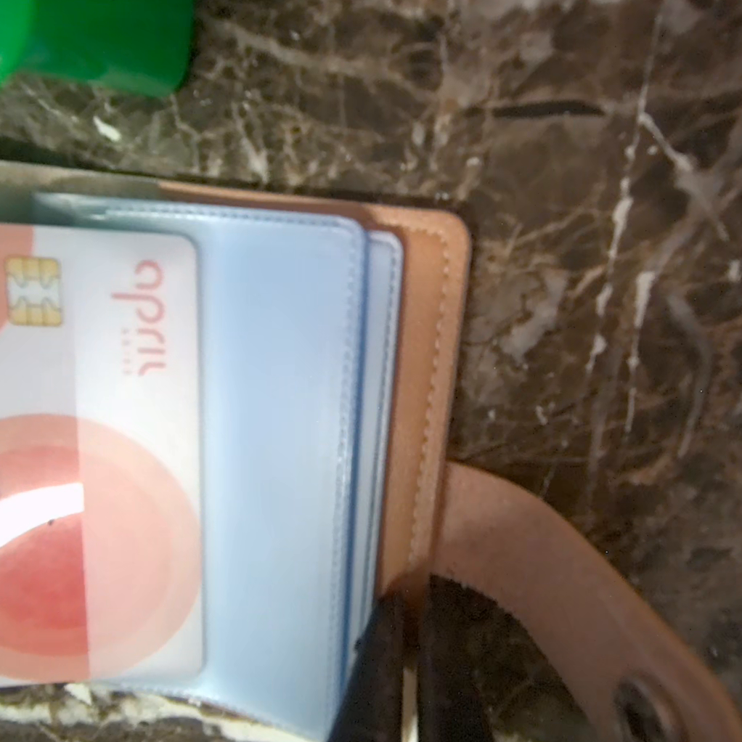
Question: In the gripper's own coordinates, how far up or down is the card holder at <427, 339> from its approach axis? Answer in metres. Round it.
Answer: It's 0.05 metres up in the gripper's frame.

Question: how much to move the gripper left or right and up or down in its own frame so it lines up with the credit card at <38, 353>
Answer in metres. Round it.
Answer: Shift 0.06 metres left and 0.05 metres up.

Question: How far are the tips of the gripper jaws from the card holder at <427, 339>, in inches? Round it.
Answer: Approximately 2 inches.

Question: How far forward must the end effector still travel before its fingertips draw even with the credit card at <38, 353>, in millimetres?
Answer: 9 millimetres from the fingertips.

